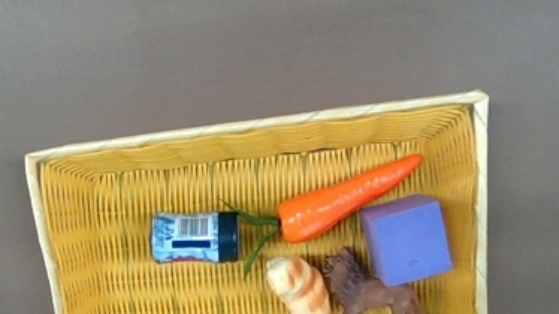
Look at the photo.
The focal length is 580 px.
<question>To stop the bottle at x=181, y=236 from being pushed sideways into the toy carrot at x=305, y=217, which side of the bottle at x=181, y=236 should a stopper go on, left or right, as the camera sees it?</question>
<answer>right</answer>
<question>Moving the bottle at x=181, y=236 only sideways to close the gap with the toy carrot, does it go right or left?</question>
<answer>right</answer>
